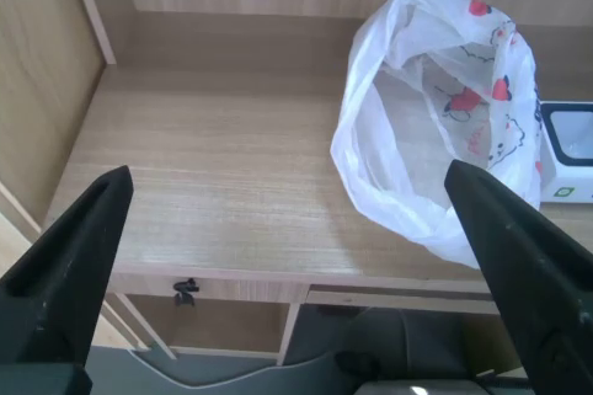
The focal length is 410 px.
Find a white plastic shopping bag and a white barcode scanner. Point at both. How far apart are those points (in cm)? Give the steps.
White plastic shopping bag: pixel (434, 126), depth ≈ 55.1 cm
White barcode scanner: pixel (588, 138), depth ≈ 47.0 cm
Offset across the image ≈ 14.5 cm
Depth offset = 55.1 - 47.0 = 8.1 cm
Distance = √(offset across the image² + depth offset²) = √(14.5² + 8.1²) = 16.6 cm
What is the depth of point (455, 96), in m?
0.565
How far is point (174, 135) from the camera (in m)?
0.543
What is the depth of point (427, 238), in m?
0.377
